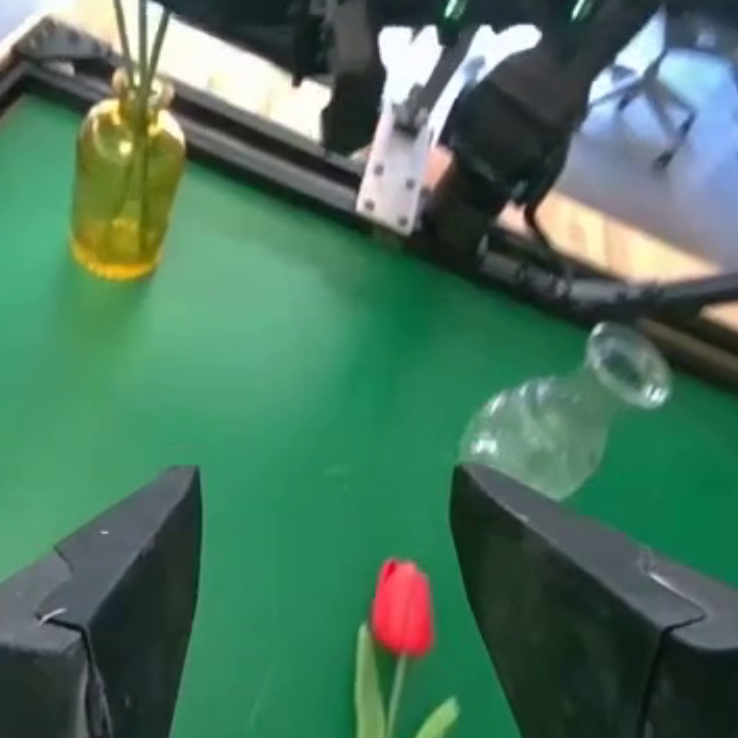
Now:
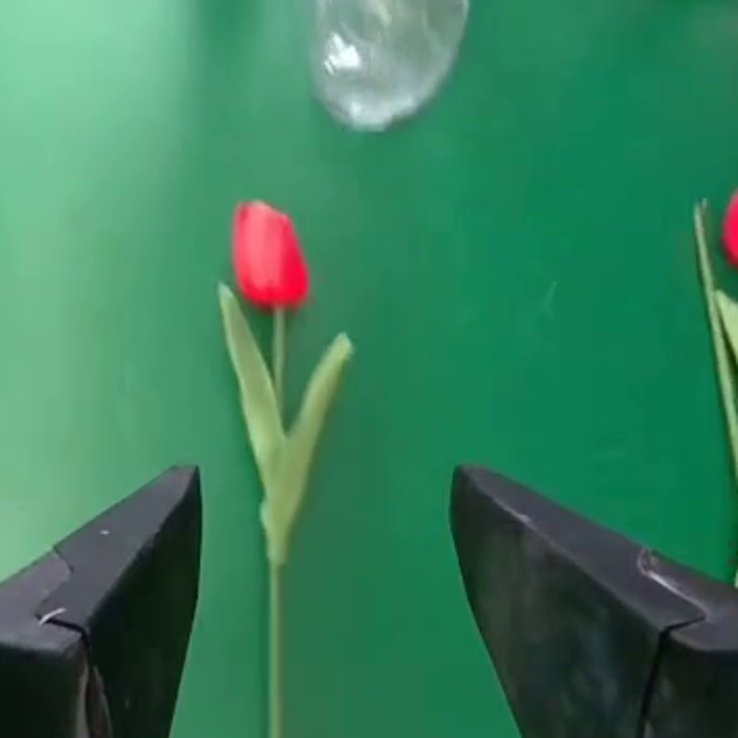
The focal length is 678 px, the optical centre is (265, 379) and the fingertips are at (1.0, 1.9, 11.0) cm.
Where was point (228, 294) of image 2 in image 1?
[365, 635]
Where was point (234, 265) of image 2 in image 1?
[374, 614]
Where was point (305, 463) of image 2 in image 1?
out of view
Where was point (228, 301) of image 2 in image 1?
[364, 641]
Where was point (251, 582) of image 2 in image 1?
out of view
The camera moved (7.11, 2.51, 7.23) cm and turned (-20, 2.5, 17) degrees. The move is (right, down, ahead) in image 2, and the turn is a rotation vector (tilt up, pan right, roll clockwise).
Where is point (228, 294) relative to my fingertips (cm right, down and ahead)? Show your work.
Match in image 1: (365, 635)
Lens distortion: small
With the camera's turn undone = (365, 635) rotated by (20, -2.5, -17) degrees = (362, 357)
Parallax in x = 362 - 228 = 134 px
Pixels from centre = 362 - 265 = 97 px
Depth = (focal length · move right - pixels from centre · move ahead) / parallax = (678 · 7.11 - 97 · 7.23) / 134 = (4820.58 - 701.31) / 134 = 4119.27 / 134 = 30.7 cm
Right of the camera = (x - centre x) · depth / focal length = (228 - 265) · 30.7 / 678 = -1.7 cm
Down from the camera = (y - centre y) · depth / focal length = (294 - 379) · 30.7 / 678 = -3.8 cm
Offset = (right, down, depth) - fingertips = (-1.7, -3.8, 30.7) - (1.0, 1.9, 11.0) = (-2.7, -5.7, 19.7) cm
Between the fingers? no
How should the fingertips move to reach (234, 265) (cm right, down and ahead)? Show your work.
Match in image 1: (374, 614)
Lens distortion: small
With the camera's turn undone = (374, 614) rotated by (20, -2.5, -17) degrees = (366, 336)
Parallax in x = 366 - 234 = 132 px
Pixels from centre = 366 - 265 = 101 px
Depth = (focal length · move right - pixels from centre · move ahead) / parallax = (678 · 7.11 - 101 · 7.23) / 132 = (4820.58 - 730.23) / 132 = 4090.35 / 132 = 31.0 cm
Right of the camera = (x - centre x) · depth / focal length = (234 - 265) · 31.0 / 678 = -1.4 cm
Down from the camera = (y - centre y) · depth / focal length = (265 - 379) · 31.0 / 678 = -5.2 cm
Offset = (right, down, depth) - fingertips = (-1.4, -5.2, 31.0) - (1.0, 1.9, 11.0) = (-2.4, -7.1, 20.0) cm
Between the fingers? no
